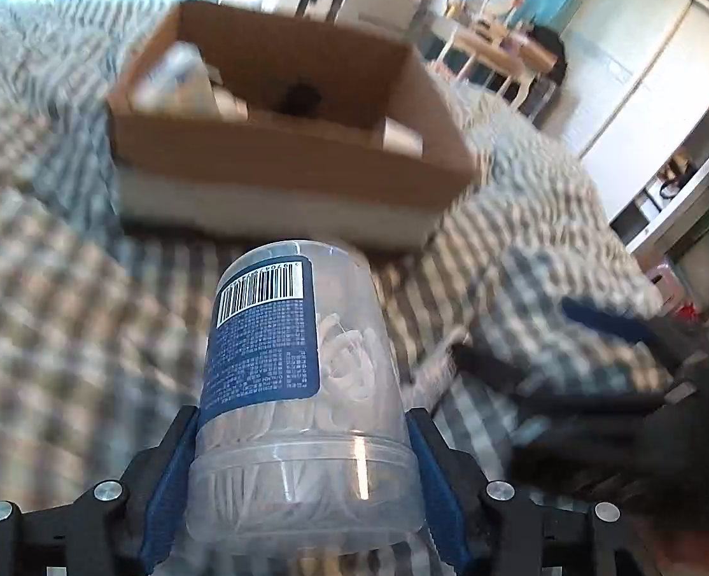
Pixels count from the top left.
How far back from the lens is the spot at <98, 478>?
10.4 cm
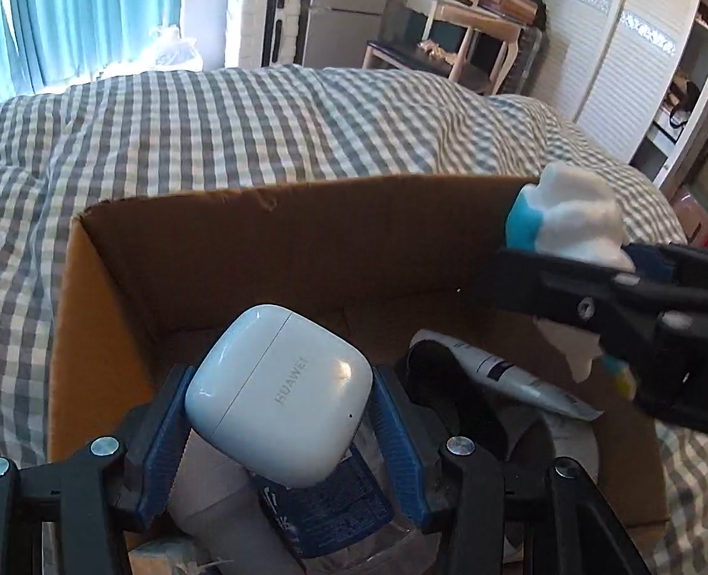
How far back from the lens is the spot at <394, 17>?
173.4 cm
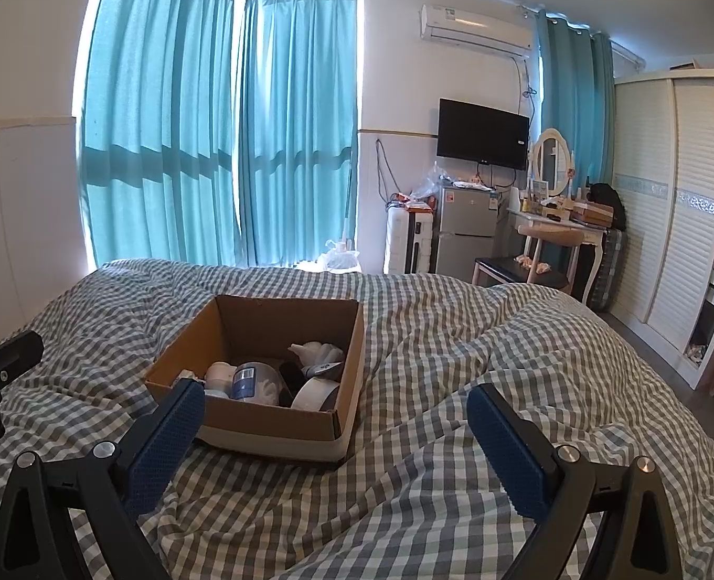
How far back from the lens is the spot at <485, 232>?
200.5 cm
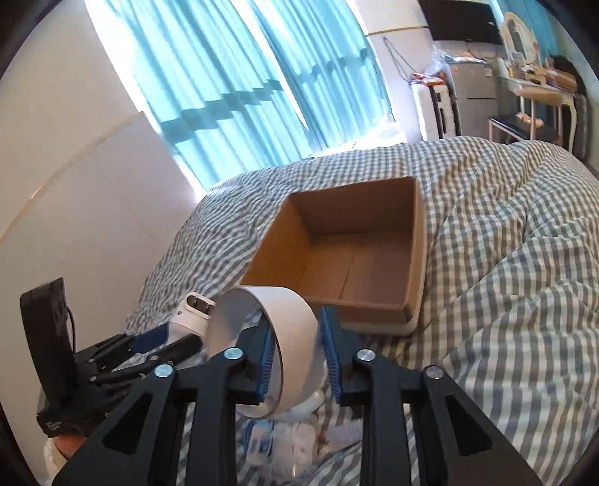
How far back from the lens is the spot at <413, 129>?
180.3 cm
